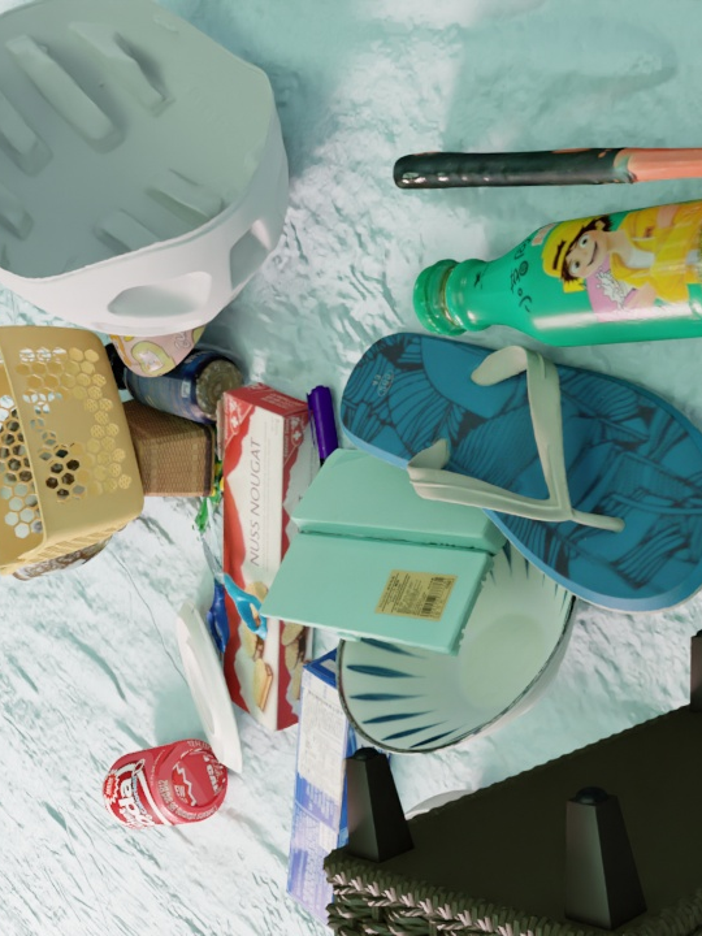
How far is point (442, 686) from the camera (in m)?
0.701
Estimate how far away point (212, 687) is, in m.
1.021
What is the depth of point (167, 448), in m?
0.974
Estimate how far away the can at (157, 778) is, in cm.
112.9
